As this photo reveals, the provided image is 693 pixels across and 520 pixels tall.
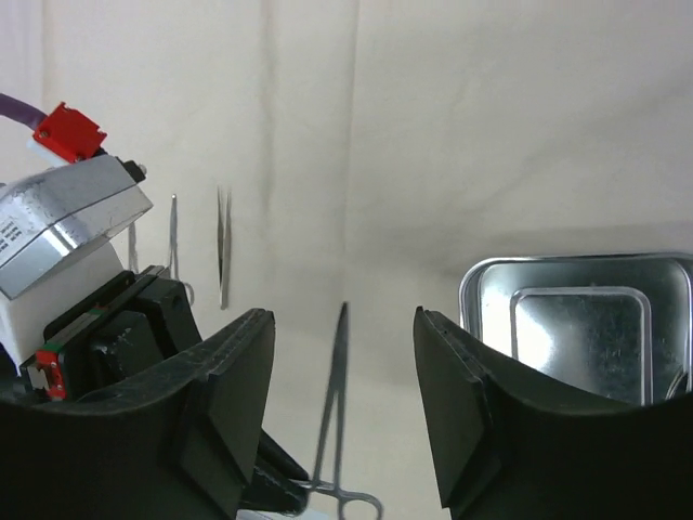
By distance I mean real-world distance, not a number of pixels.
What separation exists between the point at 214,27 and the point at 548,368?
43.6cm

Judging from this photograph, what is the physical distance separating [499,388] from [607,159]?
0.286 metres

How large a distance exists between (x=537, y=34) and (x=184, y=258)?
1.308 ft

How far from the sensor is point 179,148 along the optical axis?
0.459 metres

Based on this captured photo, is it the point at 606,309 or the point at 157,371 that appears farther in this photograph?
the point at 606,309

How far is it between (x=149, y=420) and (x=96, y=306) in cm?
13.4

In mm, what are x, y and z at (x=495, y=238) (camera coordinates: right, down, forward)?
(119, -16, 337)

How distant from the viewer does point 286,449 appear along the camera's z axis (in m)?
0.458

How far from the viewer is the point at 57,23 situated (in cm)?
51.1

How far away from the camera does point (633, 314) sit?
0.304 meters

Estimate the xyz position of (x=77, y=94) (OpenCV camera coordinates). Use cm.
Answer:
(-32.6, -20.0, 51.4)

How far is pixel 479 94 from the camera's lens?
0.326m

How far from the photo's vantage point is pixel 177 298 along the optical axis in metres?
0.188

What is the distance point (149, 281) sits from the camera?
0.191 m

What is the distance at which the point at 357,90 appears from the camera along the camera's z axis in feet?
1.203

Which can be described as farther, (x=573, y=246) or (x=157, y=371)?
(x=573, y=246)

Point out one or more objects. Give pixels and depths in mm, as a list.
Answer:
- tweezers (224, 249): 453 mm
- held forceps (334, 402): 424 mm

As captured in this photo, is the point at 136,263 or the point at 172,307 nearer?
the point at 172,307
